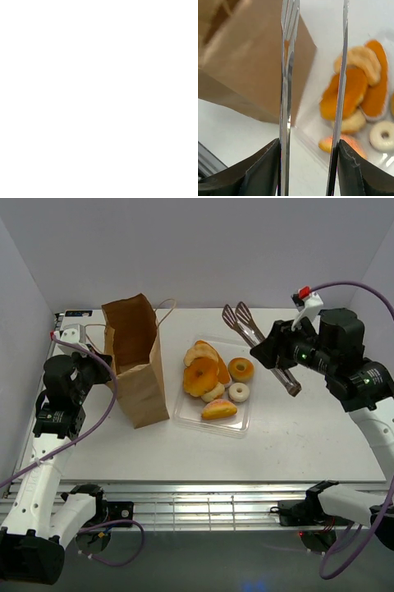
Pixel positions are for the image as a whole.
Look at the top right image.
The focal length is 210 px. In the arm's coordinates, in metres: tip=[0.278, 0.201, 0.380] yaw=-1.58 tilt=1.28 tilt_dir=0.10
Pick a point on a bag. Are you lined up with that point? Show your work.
Bag: at (240, 61)
Spot straight below the gripper: (367, 183)
Error right in the picture: about -0.170 m
Error up in the picture: about 0.182 m
Picture right, in the arm's axes = (cos(yaw), sin(yaw)) = (cos(-1.58), sin(-1.58)) = (-0.009, -1.000)
Picture up, in the arm's axes = (-sin(yaw), cos(yaw)) = (1.000, -0.009)
Move = error right * picture right + error up * picture up = -0.170 * (-0.009, -1.000) + 0.182 * (1.000, -0.009) = (0.184, 0.168) m
Goal = tip + move = (0.278, 0.201) + (0.184, 0.168) = (0.462, 0.369) m
Distance to move = sqrt(0.184^2 + 0.168^2) = 0.249 m
Lined up (within 0.02 m)? 0.249 >= 0.02, so no
